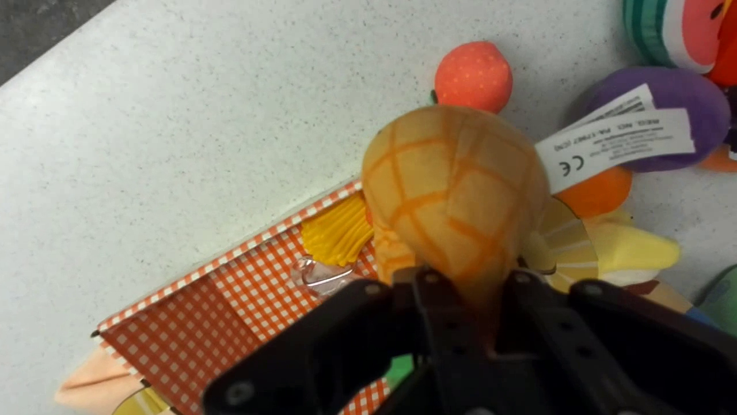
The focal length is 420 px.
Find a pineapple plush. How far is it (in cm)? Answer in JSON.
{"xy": [455, 184], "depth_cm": 13.5}
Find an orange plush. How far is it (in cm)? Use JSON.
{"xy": [602, 193], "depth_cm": 30.6}
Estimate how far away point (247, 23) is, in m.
0.298
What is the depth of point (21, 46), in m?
1.169
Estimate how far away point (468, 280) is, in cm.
13.1
